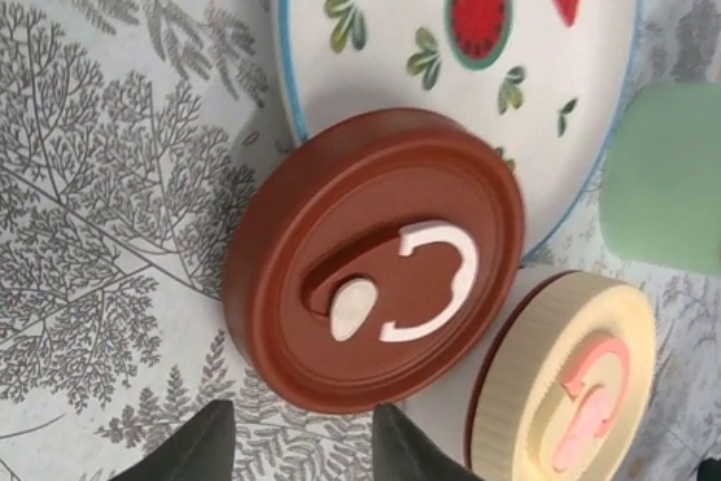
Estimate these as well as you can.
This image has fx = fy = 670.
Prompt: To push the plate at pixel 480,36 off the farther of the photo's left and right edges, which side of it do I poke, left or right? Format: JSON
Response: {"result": "right"}

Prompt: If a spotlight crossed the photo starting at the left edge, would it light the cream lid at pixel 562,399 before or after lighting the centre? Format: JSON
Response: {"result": "after"}

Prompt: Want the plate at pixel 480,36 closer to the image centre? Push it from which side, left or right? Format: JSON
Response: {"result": "right"}

